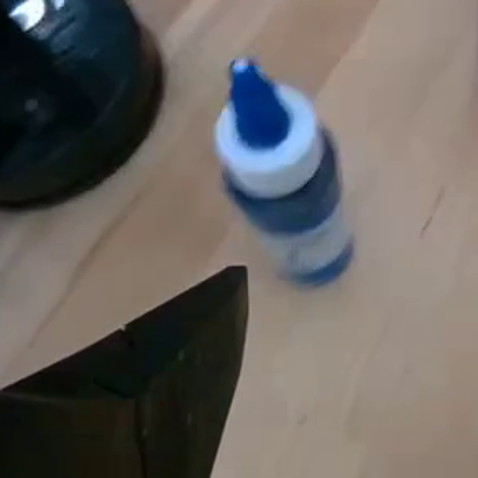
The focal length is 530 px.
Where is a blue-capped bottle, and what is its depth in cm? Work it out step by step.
Position in the image: (275, 147)
Endpoints: (226, 183), (335, 158)
Apparent size = sqrt((335 - 226)^2 + (183 - 158)^2) = 112 px
Physical size ≈ 3.1 cm
Distance = focal length * physical size / apparent size = 530 * 3.1 / 112 = 14.7 cm
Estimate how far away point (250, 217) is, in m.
0.15
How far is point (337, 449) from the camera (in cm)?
19.0
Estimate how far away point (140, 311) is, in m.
0.22
